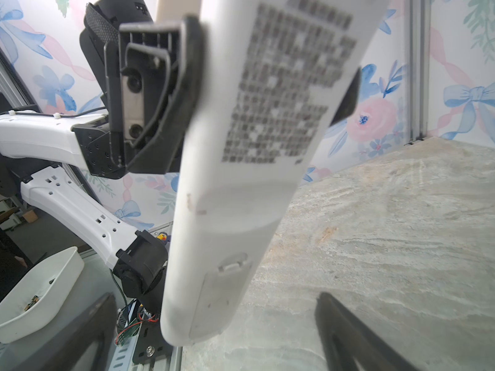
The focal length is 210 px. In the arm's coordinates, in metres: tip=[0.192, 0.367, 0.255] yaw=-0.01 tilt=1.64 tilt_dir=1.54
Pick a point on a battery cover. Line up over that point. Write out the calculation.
Battery cover: at (217, 298)
Where the gripper would land: (214, 304)
Error right in the image: about -0.001 m
Error up in the image: about 0.011 m
Image right, in the arm's axes = (cos(yaw), sin(yaw)) = (cos(-0.01), sin(-0.01)) = (1.000, -0.010)
Image up, in the arm's axes = (-sin(yaw), cos(yaw)) = (0.010, 1.000)
Move = error right * image right + error up * image up = -0.001 * (1.000, -0.010) + 0.011 * (0.010, 1.000) = (-0.001, 0.011) m
New position = tip + move = (0.192, 0.367) + (-0.001, 0.011) = (0.191, 0.378) m
Distance to move = sqrt((-0.001)^2 + 0.011^2) = 0.011 m
Lined up already (within 0.02 m)? 0.011 < 0.02, so yes
